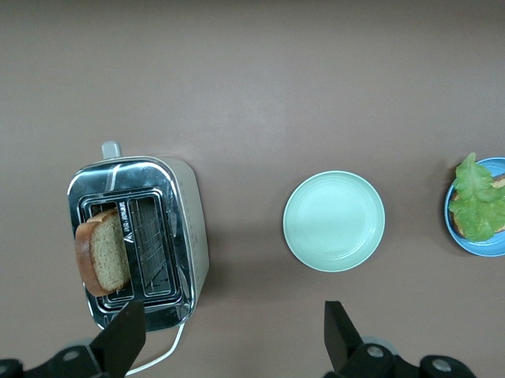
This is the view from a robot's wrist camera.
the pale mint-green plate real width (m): 0.200
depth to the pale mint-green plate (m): 0.603
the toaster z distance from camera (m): 0.420
